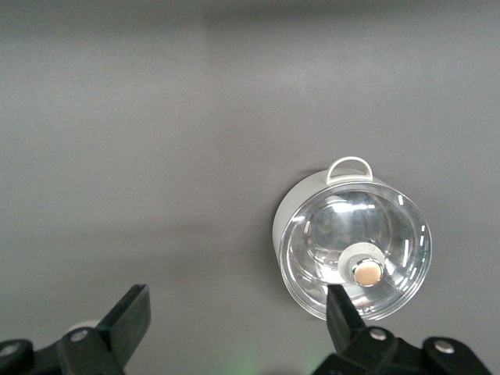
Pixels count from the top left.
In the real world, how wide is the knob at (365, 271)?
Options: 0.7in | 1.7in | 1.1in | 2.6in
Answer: 1.7in
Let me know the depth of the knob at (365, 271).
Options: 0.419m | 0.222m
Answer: 0.419m
